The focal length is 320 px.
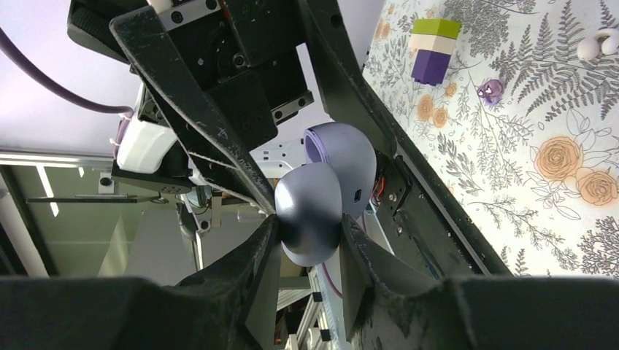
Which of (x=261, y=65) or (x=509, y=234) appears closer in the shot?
(x=261, y=65)

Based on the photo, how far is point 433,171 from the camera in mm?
447

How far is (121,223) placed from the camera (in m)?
2.98

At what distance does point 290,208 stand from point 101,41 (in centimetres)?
20.6

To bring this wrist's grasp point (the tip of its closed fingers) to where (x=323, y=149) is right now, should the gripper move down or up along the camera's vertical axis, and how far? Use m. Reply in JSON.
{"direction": "up", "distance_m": 0.031}

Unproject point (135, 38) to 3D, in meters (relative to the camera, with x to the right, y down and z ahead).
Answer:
(-0.081, -0.064, 0.143)

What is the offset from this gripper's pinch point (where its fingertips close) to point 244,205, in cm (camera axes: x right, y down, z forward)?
(-26.4, 8.8, 107.5)

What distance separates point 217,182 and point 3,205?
3140 millimetres

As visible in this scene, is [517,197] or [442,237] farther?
[442,237]

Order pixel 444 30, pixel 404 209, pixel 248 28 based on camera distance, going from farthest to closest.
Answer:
pixel 404 209
pixel 444 30
pixel 248 28

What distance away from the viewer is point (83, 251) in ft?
10.00

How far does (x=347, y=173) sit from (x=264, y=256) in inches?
2.33

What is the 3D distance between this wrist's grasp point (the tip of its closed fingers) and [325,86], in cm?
9.1

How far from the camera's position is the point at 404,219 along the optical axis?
0.50 m

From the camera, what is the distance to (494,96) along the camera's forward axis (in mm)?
343

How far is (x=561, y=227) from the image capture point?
27.4cm

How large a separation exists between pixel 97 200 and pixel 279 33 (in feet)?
2.50

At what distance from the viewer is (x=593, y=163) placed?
0.829ft

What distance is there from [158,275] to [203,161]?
2499mm

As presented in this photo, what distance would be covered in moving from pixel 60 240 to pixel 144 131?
133.76 inches

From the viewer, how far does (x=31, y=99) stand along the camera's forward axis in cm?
67.8

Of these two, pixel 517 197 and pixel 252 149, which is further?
pixel 517 197

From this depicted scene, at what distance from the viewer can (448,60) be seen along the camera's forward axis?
42.3cm

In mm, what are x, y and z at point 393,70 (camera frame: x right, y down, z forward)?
(146, -195, 565)

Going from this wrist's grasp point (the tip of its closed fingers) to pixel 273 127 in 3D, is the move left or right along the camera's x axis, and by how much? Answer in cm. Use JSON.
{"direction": "left", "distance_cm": 2.6}

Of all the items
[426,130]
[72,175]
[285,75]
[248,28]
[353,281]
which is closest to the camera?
[353,281]

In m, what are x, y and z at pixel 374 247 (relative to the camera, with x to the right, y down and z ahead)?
(0.019, 0.021, 0.096)
